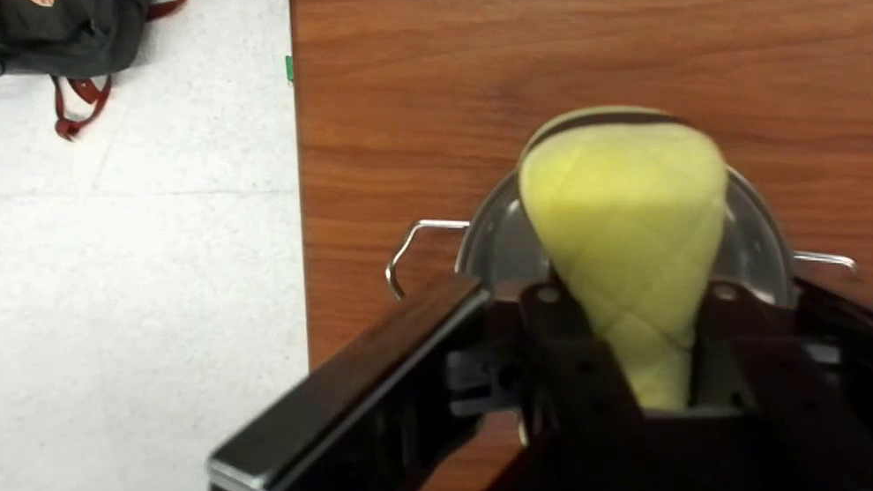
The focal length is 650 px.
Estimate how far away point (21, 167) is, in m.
1.102
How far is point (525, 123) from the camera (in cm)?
22.2
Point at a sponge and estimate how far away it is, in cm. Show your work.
Location: (621, 171)
Endpoints: (542, 245), (712, 266)
Size in the image = sqrt((712 - 542)**2 + (266 - 245)**2) = 171 px
Real size ~ 3.6 cm
Distance from the camera = focal length * real size / size in the image = 650 * 3.6 / 171 = 13.7 cm
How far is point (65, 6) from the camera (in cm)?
93.3
